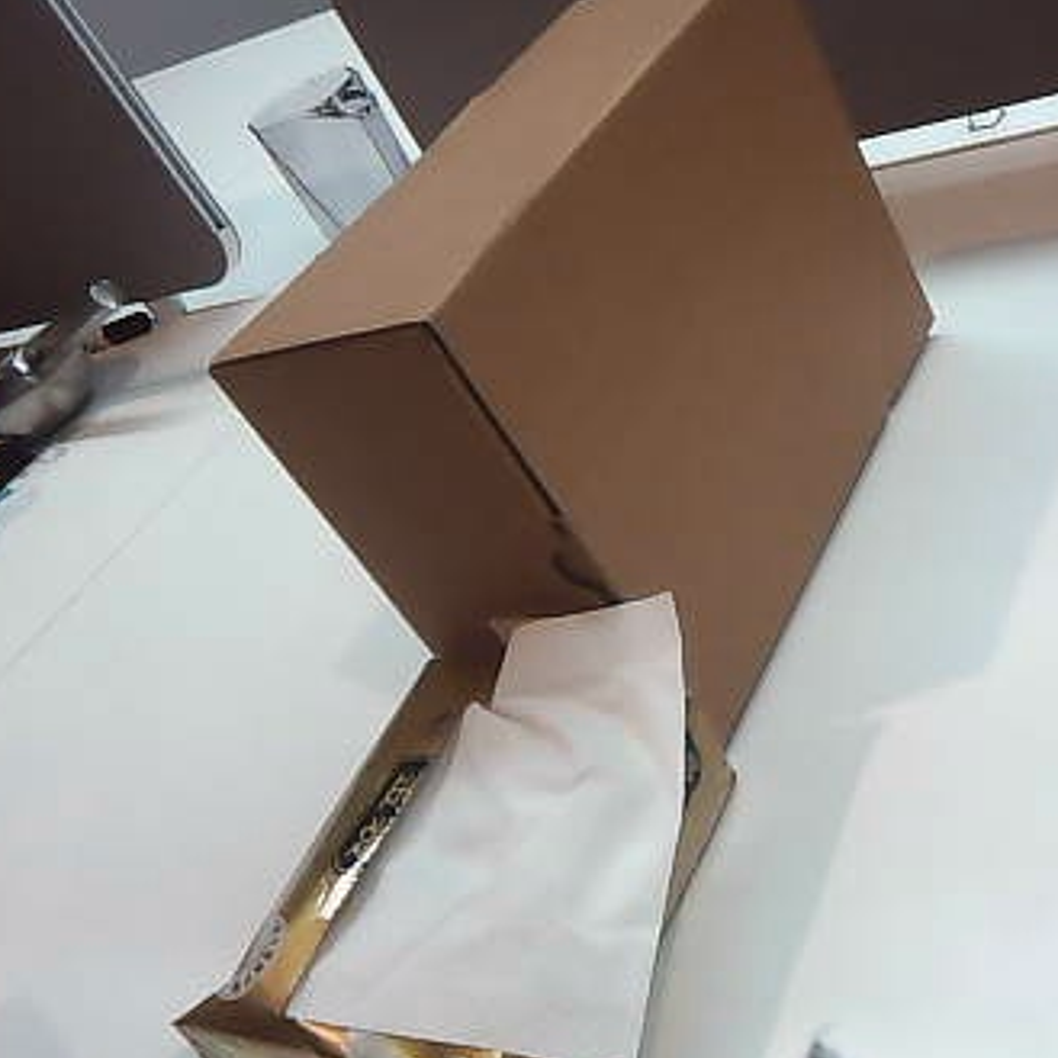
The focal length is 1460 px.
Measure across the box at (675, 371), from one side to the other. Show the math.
Physical size ≈ 19.0 cm
Edge pixels: (442, 132), (832, 533)
Size in pixels = √((832 − 442)² + (533 − 132)²) = 559 px
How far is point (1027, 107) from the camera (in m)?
0.739
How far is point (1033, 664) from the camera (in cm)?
43.9
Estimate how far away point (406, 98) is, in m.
0.822
